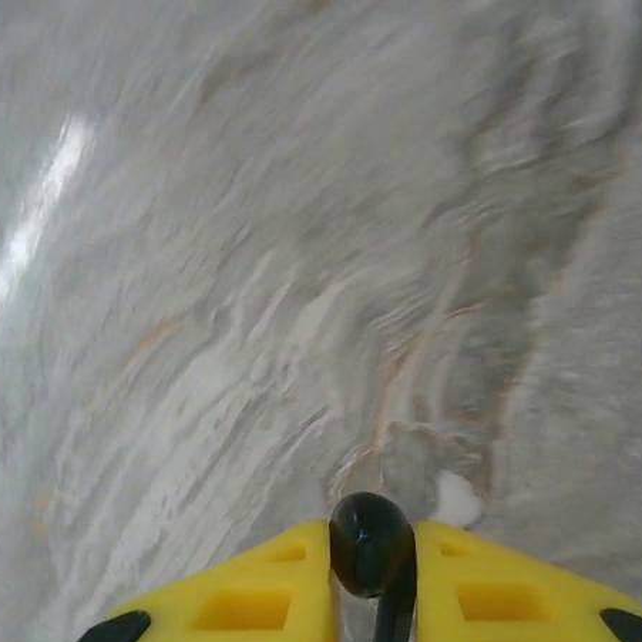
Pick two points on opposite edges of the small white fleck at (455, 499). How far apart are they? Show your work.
Physical size ~ 1.6 cm
Edge pixels: (438, 494), (481, 507)
Size in pixels = sqrt((481 - 438)**2 + (507 - 494)**2) = 45 px
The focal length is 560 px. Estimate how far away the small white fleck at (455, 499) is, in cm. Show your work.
Distance from the camera = focal length * physical size / size in pixels = 560 * 1.6 / 45 = 19.9 cm
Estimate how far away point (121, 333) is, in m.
0.17
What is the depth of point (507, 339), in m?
0.20
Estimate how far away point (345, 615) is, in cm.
17.4
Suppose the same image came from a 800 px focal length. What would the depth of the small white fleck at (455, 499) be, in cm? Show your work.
Distance from the camera = focal length * physical size / size in pixels = 800 * 1.6 / 45 = 28.4 cm
